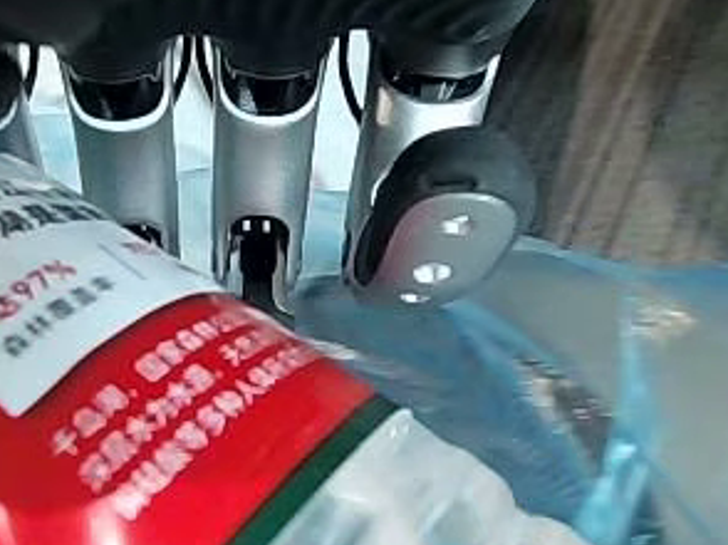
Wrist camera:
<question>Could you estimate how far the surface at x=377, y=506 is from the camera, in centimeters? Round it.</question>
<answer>Roughly 7 centimeters.</answer>
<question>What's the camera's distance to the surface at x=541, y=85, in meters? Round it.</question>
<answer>The camera is 0.66 meters from the surface at x=541, y=85.</answer>
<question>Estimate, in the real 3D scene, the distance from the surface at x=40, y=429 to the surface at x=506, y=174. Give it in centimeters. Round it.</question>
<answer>~7 centimeters</answer>
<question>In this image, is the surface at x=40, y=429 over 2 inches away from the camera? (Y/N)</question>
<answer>Y.</answer>
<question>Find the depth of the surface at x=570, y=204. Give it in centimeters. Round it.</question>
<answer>Somewhere near 55 centimeters.</answer>
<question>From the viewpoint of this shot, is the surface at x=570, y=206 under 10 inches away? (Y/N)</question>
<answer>N.</answer>
